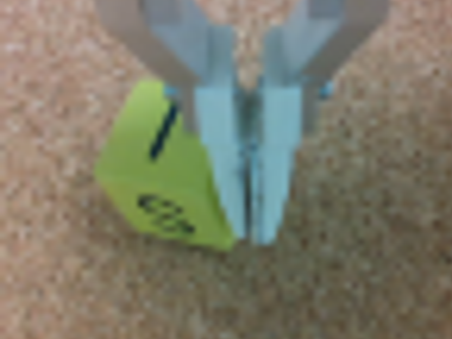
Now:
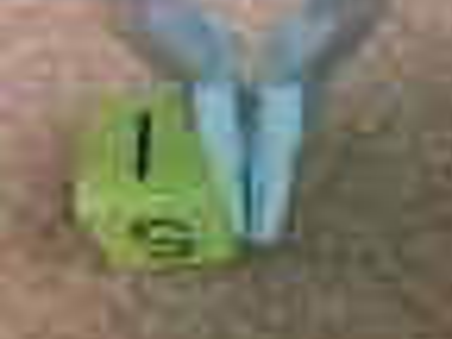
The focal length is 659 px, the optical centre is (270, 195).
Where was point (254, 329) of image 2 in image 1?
[82, 260]
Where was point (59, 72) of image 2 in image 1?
out of view
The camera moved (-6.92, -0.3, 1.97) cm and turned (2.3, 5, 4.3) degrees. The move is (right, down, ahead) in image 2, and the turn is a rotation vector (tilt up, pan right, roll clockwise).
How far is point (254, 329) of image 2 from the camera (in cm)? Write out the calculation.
In image 1: (82, 260)
Lens distortion: small
Without the rotation = (82, 260) rotated by (-2.3, -5, -4.3) degrees = (24, 306)
Parallax in x = 24 - 254 = -230 px
Pixels from centre = 24 - 270 = -246 px
Depth = (focal length × move right - pixels from centre × move ahead) / parallax = (659 × (-6.92) - (-246) × 1.97) / (-230) = (-4560.28 - (-484.62)) / (-230) = -4075.66 / (-230) = 17.7 cm
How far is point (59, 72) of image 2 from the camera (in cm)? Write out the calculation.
In image 1: out of view, so can't triangulate
Depth ≈ 22.2 cm
